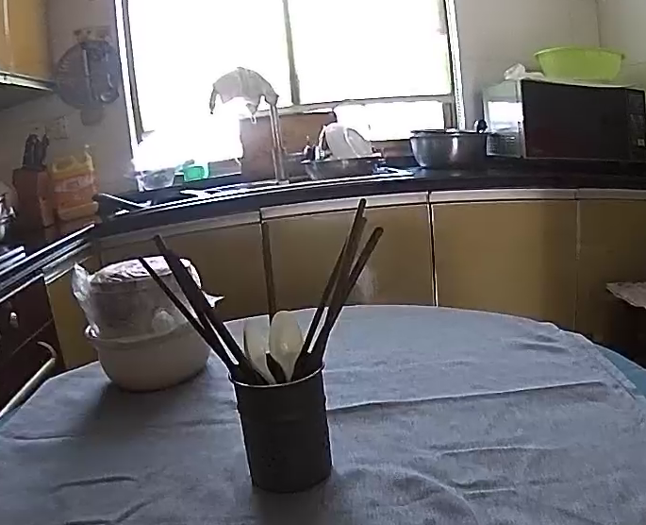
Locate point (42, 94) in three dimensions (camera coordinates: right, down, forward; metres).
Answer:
(-0.946, -0.636, 1.801)

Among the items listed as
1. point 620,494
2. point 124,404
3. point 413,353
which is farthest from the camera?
point 413,353

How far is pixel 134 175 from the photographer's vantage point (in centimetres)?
192.3

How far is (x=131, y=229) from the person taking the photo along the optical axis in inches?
55.09

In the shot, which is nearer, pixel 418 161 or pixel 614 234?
pixel 614 234

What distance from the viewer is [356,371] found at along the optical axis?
69.6 cm

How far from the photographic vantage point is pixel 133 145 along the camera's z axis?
1907 mm

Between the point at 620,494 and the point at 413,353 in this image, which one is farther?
the point at 413,353

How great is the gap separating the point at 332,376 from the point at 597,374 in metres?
0.319

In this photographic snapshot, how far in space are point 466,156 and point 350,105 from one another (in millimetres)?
456

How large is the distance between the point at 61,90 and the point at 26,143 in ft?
0.751

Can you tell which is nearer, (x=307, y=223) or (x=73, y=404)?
(x=73, y=404)

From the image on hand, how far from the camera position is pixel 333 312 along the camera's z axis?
483 mm

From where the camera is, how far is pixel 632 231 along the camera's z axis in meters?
1.476

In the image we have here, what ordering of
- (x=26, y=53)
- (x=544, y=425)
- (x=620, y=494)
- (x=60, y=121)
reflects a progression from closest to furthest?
(x=620, y=494), (x=544, y=425), (x=26, y=53), (x=60, y=121)

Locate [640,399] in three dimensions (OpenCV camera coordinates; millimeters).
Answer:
(346, 131, 550)

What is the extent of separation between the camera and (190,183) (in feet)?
6.378

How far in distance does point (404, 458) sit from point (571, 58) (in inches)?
62.34

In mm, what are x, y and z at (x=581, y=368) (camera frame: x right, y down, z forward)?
(311, 115, 642)

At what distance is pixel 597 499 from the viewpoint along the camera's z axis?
396 millimetres

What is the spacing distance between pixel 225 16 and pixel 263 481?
5.975ft

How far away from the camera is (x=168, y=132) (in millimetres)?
1976

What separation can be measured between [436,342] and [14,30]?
5.111ft
